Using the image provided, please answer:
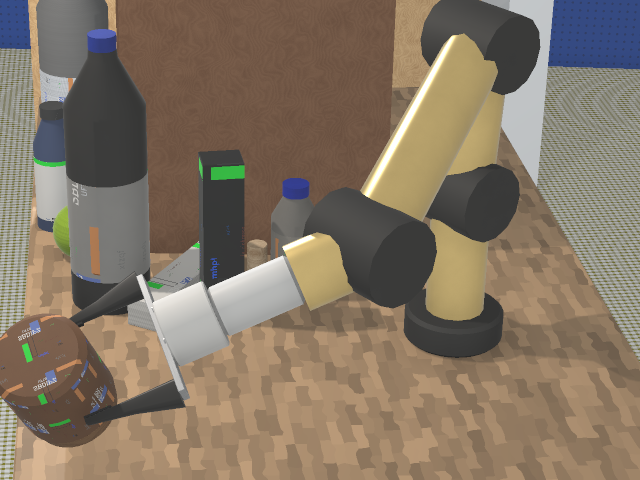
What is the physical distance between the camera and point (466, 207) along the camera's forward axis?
164.5cm

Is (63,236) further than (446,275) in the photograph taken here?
Yes

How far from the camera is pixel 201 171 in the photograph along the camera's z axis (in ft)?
5.64

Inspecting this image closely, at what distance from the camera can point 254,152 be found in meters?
1.88

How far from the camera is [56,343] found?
139.1 cm

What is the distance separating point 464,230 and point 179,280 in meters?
0.34

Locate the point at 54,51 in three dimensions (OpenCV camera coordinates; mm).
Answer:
(-326, -231, 2004)

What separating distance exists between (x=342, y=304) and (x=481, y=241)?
0.22 metres

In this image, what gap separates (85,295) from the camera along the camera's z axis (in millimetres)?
1796

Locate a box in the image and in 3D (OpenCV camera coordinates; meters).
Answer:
(221, 215), at (-0.105, -0.026, 1.735)

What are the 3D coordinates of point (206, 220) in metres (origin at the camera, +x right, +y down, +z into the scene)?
(-0.121, -0.021, 1.734)

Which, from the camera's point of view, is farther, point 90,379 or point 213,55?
point 213,55

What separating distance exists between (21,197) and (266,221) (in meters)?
2.42

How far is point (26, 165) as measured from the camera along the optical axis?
14.473 ft

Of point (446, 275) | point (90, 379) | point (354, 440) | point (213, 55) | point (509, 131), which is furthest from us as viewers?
point (509, 131)

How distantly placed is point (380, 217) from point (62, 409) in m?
0.32

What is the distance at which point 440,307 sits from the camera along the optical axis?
173.4 cm

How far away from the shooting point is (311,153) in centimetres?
188.1
